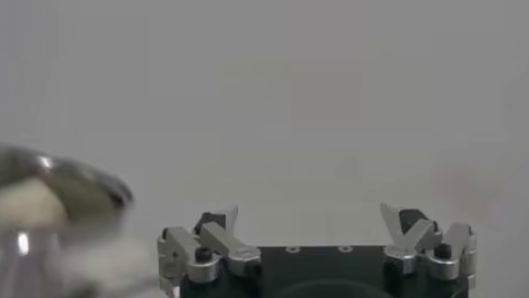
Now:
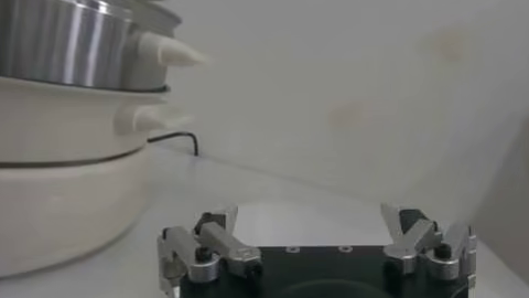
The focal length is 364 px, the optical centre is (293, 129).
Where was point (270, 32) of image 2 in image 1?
[269, 169]
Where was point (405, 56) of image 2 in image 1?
[416, 200]
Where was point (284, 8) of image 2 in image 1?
[285, 145]
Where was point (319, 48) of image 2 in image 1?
[320, 187]
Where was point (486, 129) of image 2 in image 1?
[522, 292]
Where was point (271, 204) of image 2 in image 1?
out of view
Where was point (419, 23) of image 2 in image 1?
[431, 164]
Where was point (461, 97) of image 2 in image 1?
[486, 251]
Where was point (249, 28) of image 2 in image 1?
[248, 164]
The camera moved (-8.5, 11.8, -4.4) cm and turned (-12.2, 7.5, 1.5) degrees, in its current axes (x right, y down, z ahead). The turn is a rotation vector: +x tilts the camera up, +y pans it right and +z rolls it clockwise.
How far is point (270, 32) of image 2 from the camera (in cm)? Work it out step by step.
Same point in image 1: (269, 169)
Lens distortion: small
Without the rotation = (269, 169) rotated by (12.2, -7.5, -1.5) degrees = (220, 92)
Shift in y = 92 - 32 = 60 px
Pixels from centre = 92 - 129 = -37 px
Depth = (focal length * move down - pixels from centre * move ahead) / shift = (364 * 11.8 - (-37) * (-4.4)) / 60 = (4295.2 - 162.8) / 60 = 4132.4 / 60 = 68.9 cm
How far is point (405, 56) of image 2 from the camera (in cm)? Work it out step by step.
Same point in image 1: (416, 200)
Lens distortion: small
Without the rotation = (416, 200) rotated by (12.2, -7.5, -1.5) degrees = (364, 118)
Shift in y = 118 - 56 = 62 px
Pixels from centre = 118 - 129 = -11 px
Depth = (focal length * move down - pixels from centre * move ahead) / shift = (364 * 11.8 - (-11) * (-4.4)) / 62 = (4295.2 - 48.4) / 62 = 4246.8 / 62 = 68.5 cm
